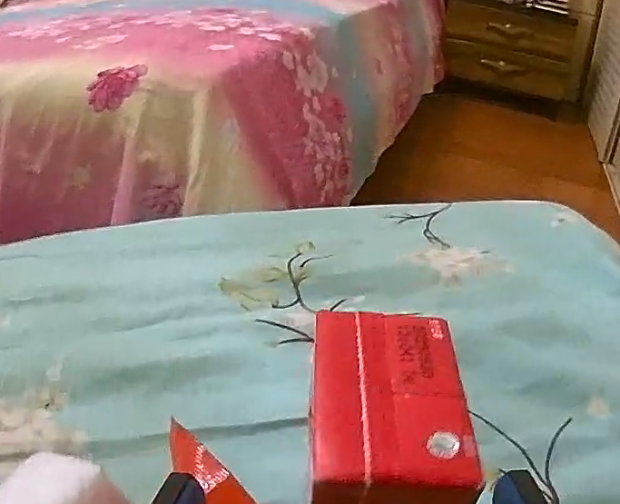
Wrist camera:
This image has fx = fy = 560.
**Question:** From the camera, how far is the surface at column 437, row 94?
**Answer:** 206.7 centimeters

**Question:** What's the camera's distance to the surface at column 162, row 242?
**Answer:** 31.0 centimeters

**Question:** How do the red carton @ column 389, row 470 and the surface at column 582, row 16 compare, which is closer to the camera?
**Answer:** the red carton @ column 389, row 470

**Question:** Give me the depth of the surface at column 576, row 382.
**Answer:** 22.8 centimeters

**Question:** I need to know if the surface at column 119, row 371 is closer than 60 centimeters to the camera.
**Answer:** yes

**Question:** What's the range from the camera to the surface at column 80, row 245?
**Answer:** 30.7 centimeters

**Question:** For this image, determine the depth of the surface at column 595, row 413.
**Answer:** 21.2 centimeters

